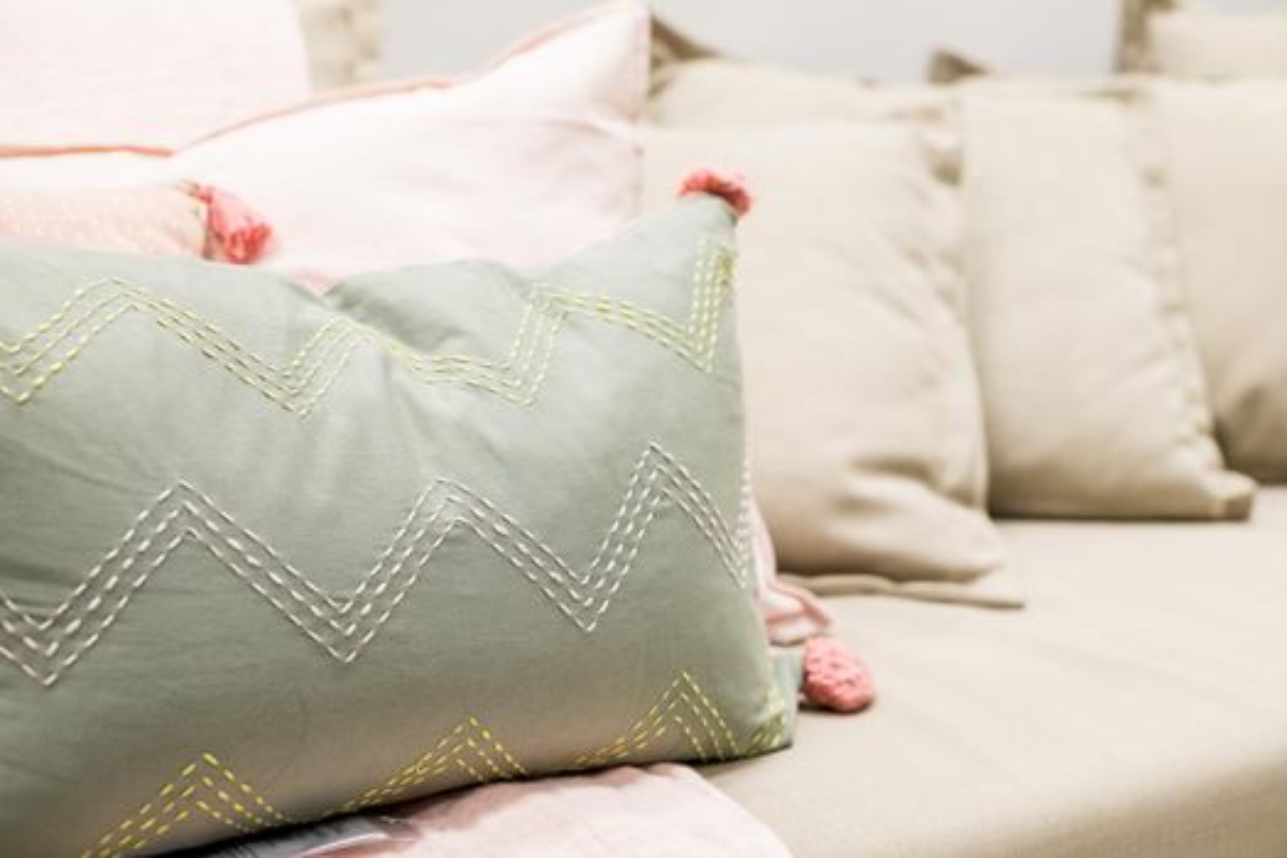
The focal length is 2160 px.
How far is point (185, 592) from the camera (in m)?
1.286
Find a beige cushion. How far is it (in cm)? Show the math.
Location: (856, 354)
Edge pixels: (788, 128), (920, 594)
Size in pixels = √((920 - 788)² + (594 - 128)²) = 484 px
Real size ≈ 41.9 cm
Depth = focal length × real size / size in pixels = 2160 × 41.9 / 484 = 187.0 cm
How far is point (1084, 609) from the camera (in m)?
1.823
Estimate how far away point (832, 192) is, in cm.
190.7
